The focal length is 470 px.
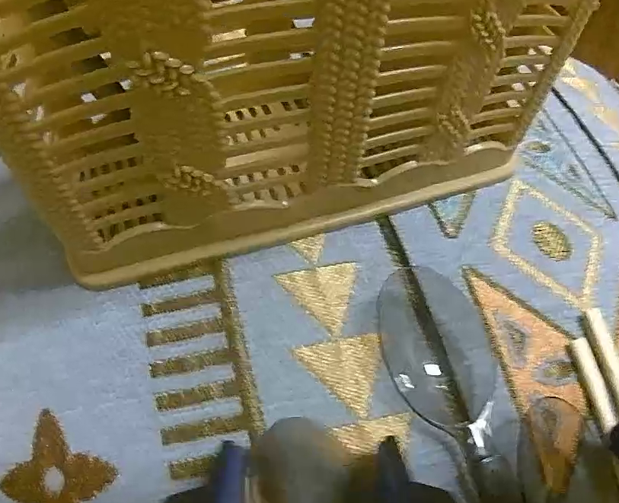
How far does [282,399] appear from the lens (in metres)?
0.14

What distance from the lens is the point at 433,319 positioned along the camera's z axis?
15.1cm

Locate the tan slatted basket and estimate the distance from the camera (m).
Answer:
(237,23), 0.092 m

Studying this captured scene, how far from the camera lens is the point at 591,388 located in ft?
0.45

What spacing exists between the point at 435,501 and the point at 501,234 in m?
0.12

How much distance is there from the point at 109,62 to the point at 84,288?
0.09m

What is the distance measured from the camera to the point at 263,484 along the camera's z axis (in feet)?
0.39

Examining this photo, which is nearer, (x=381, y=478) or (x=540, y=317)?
(x=381, y=478)

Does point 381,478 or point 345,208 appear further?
point 345,208

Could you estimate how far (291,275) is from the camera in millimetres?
159

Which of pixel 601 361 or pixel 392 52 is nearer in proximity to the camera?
pixel 392 52

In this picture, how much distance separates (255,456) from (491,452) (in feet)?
0.24

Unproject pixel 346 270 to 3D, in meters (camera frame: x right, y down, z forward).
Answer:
(0.013, 0.006, 0.160)

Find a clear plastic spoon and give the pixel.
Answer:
(437,354)

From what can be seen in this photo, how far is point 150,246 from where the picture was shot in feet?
0.49

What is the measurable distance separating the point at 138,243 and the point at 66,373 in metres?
0.05

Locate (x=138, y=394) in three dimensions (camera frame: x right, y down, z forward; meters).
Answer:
(-0.053, 0.043, 0.134)

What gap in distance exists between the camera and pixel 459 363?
143mm

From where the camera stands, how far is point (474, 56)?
0.12 m
